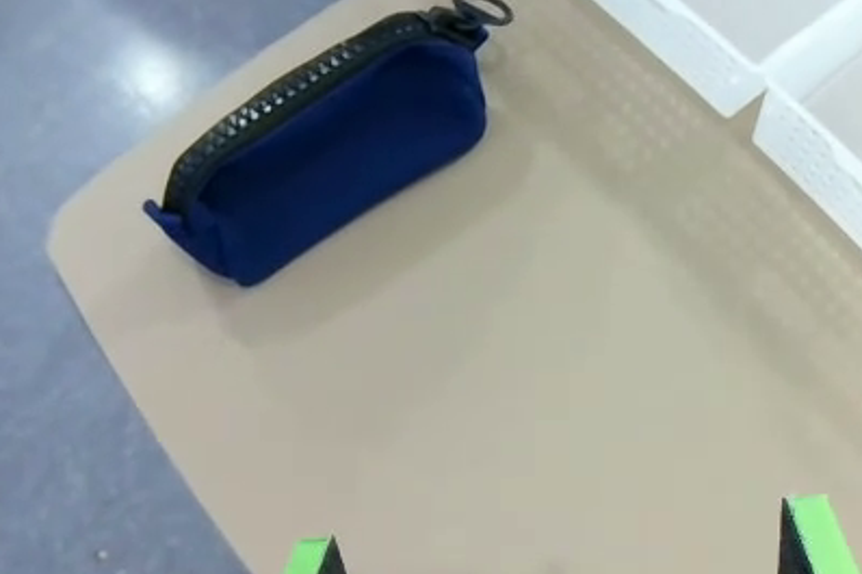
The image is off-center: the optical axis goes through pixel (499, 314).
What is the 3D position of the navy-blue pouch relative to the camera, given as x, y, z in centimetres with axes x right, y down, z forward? (-7.4, -12.3, 45.4)
